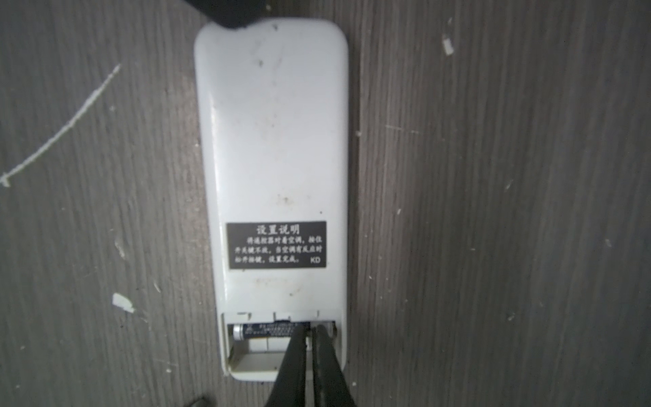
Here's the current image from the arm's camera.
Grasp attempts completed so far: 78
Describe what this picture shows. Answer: A white remote control lies face down on a grey wood-grain surface with its battery compartment open and a battery inside, while a dark gripper reaches in from the bottom.
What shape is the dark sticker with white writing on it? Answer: It is a rectangle.
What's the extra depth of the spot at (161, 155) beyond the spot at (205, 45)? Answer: 2.2 cm behind.
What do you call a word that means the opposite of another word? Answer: An antonym
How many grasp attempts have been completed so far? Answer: 78 grasp attempts have been completed so far.
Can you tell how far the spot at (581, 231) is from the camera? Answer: Looks like 10.5 cm.
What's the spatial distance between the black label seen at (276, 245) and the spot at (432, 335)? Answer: Estimated: 9.1 cm.
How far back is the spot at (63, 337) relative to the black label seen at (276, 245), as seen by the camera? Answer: That's about 2.5 cm.
